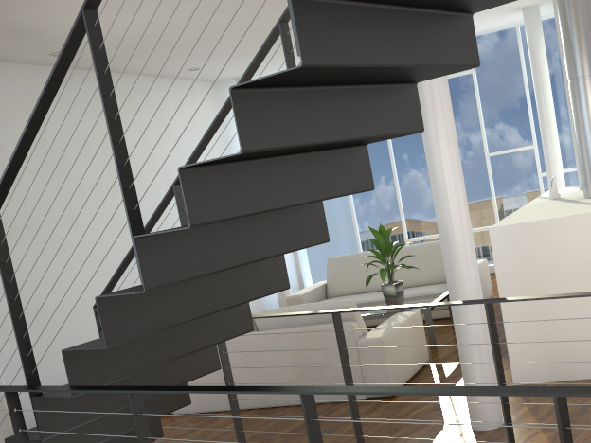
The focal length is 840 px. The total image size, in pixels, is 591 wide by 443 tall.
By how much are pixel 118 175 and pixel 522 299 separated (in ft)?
4.53

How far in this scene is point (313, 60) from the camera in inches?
81.2

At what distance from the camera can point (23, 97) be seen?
5982mm

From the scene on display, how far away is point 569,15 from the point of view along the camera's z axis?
4999 mm

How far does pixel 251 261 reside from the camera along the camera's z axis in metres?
2.88

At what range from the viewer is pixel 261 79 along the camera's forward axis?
2.14 m

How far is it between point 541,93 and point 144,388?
5721 mm

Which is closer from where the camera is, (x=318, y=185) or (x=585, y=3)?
(x=318, y=185)

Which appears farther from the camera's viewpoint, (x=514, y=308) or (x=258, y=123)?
(x=514, y=308)

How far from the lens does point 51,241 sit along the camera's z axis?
19.6 ft

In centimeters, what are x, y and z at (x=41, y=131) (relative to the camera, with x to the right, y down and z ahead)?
(-178, -62, 609)

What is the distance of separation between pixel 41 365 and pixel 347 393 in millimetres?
4114

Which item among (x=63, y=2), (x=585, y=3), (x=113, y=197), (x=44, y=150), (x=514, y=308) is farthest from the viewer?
(x=113, y=197)

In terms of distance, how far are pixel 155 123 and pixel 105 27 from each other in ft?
6.76

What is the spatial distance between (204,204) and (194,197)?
1.5 inches

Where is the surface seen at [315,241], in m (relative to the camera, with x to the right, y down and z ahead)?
(0.08, 0.08, 3.16)

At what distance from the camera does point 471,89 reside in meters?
8.65

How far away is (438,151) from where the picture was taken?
3.63 meters

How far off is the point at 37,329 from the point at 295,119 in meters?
3.87

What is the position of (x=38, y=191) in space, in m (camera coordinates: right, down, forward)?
(-1.77, -0.20, 5.95)

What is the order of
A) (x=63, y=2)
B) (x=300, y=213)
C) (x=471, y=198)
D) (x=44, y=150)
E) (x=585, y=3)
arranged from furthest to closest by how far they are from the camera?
(x=471, y=198), (x=44, y=150), (x=585, y=3), (x=63, y=2), (x=300, y=213)

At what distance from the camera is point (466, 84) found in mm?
8667
